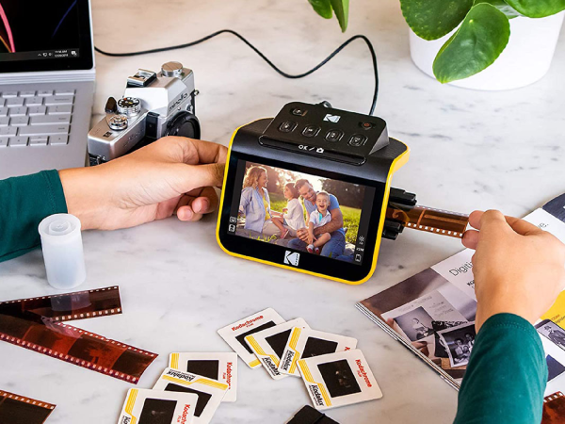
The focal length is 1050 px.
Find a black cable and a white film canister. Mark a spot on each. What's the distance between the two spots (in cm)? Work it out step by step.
Black cable: pixel (264, 57), depth ≈ 107.1 cm
White film canister: pixel (63, 251), depth ≈ 77.1 cm
Offset in the image plane ≈ 23.3 cm
Depth offset = 107.1 − 77.1 = 30.0 cm
Distance = √(offset in the image plane² + depth offset²) = √(23.3² + 30.0²) = 38.0 cm
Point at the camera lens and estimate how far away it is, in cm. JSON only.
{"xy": [184, 125], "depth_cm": 89.1}
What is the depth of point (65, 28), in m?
0.94
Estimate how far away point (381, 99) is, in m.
1.02
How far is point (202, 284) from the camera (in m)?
0.80
